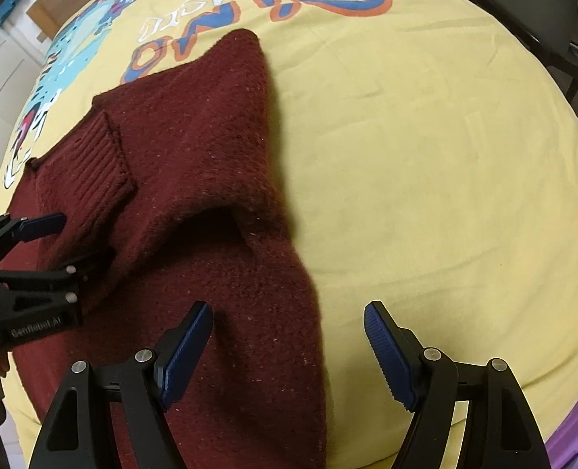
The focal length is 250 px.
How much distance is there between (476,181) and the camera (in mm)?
125

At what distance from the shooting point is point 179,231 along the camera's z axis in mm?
141

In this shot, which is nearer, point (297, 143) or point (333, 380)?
point (333, 380)

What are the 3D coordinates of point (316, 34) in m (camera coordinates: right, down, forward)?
(0.025, -0.184, 0.172)

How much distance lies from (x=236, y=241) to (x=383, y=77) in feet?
0.525

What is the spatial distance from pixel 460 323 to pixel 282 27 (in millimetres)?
280

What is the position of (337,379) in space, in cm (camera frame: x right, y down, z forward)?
(2.6, 7.9, 11.8)

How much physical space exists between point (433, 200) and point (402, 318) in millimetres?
70

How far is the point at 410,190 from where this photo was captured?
13.3cm

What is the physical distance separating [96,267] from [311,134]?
17.7 cm

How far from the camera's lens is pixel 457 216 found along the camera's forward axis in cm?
12.4

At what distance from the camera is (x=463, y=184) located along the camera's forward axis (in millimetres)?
127

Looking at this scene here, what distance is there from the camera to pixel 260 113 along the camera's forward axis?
0.137 meters

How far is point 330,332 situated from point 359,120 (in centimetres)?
13.2

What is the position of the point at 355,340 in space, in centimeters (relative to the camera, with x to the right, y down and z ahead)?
(3.6, 5.7, 12.1)

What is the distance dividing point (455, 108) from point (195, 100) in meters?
0.192

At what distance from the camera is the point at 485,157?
0.417ft

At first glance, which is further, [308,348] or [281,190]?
[281,190]

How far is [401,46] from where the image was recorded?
0.514 feet

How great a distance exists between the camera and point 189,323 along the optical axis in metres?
0.094

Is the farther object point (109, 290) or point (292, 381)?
point (109, 290)
